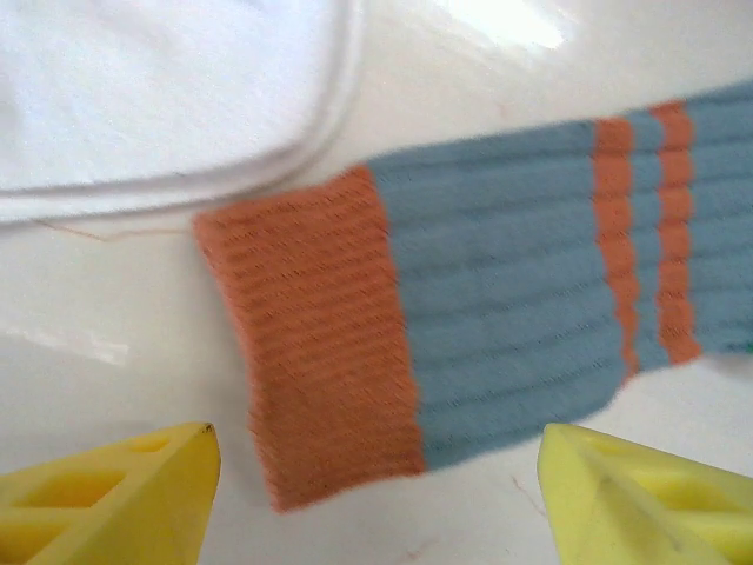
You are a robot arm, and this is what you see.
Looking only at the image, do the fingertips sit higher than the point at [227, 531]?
Yes.
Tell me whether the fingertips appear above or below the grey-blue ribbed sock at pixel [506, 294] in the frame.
The fingertips appear below the grey-blue ribbed sock at pixel [506, 294] in the frame.
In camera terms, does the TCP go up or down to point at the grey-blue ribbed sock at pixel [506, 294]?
Looks like up.
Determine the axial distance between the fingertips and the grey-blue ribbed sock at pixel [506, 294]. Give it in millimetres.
About 39 mm along the axis.
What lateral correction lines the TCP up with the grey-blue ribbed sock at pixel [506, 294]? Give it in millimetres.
Probably 33 mm right.
